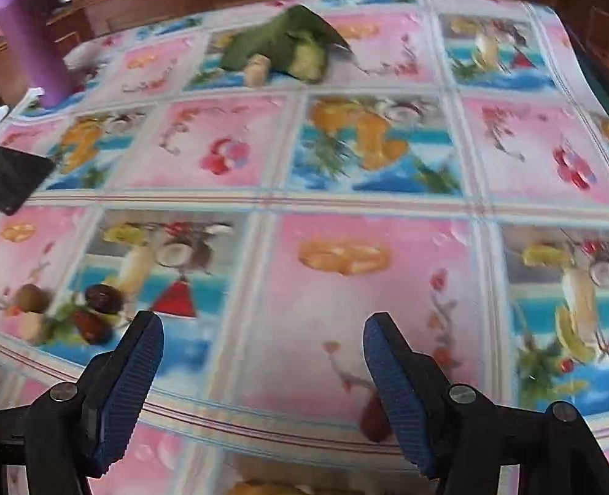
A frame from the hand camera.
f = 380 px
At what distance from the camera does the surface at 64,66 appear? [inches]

That's 15.9 in.

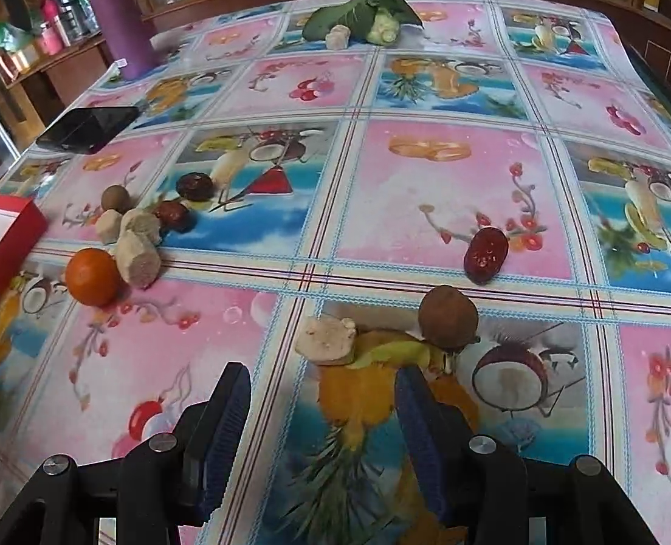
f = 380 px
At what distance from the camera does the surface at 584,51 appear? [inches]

That's 12.8 in.

